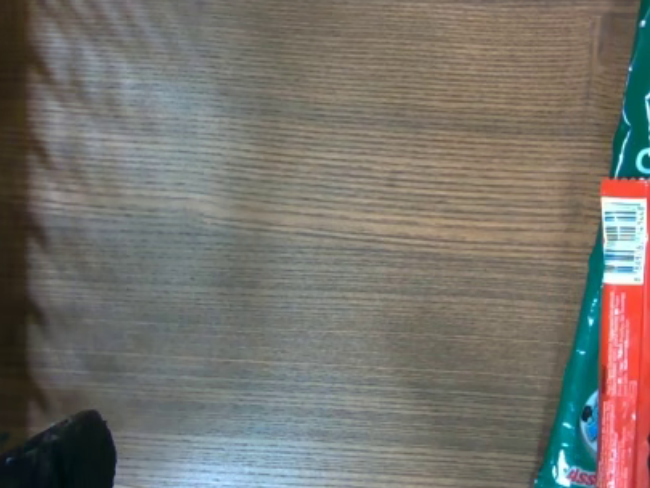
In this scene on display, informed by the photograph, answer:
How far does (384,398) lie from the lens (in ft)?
0.723

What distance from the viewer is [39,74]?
0.247m

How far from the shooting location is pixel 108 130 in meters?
0.241

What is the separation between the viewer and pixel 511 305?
0.208m

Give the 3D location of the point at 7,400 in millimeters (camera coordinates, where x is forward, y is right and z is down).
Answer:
(257, -146, 73)

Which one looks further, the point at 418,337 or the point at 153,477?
the point at 153,477

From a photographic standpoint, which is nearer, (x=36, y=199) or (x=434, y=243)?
(x=434, y=243)

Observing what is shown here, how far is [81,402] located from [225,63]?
0.165 metres

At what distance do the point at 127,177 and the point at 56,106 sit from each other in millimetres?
45

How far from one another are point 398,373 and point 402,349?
1.1 cm

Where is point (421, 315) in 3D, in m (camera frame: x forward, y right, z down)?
(0.216, 0.041, 0.030)

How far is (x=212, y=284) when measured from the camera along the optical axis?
9.21 inches

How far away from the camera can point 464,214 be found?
21.0 centimetres

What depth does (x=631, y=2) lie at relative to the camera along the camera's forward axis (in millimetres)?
194

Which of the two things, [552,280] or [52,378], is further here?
[52,378]

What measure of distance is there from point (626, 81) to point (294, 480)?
218 mm

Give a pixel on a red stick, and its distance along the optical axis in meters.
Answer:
(641, 350), 0.179 meters

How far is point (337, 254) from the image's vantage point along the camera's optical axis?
0.728ft
